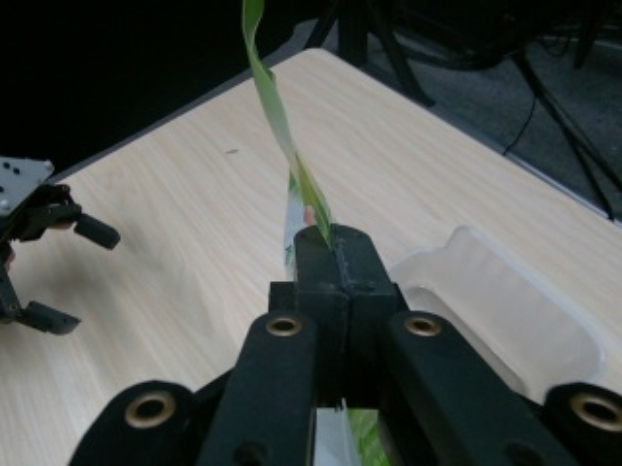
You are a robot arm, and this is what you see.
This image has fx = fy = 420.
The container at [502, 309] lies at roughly 32.0 centimetres from the camera.
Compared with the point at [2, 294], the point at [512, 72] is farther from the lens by 117.5 centimetres.
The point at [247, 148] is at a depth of 50.2 centimetres.
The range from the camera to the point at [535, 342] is 30.6 centimetres.
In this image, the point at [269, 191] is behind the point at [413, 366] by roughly 39.8 centimetres.
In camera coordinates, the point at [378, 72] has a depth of 154.8 centimetres.
